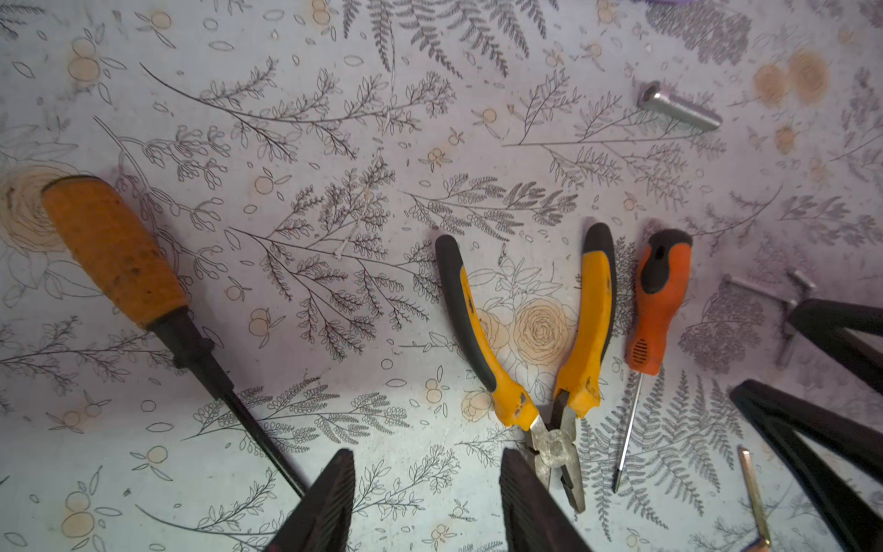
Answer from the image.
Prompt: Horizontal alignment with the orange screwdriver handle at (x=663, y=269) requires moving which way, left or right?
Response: right

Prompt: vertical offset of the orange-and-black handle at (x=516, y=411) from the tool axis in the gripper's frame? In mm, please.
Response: 41 down

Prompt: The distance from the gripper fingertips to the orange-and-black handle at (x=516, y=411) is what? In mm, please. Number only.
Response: 86

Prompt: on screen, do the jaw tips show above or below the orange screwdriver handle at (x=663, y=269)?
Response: below

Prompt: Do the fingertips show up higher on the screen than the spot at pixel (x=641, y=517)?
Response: yes

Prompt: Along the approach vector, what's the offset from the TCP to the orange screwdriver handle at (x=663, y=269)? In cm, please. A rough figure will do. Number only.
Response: 11

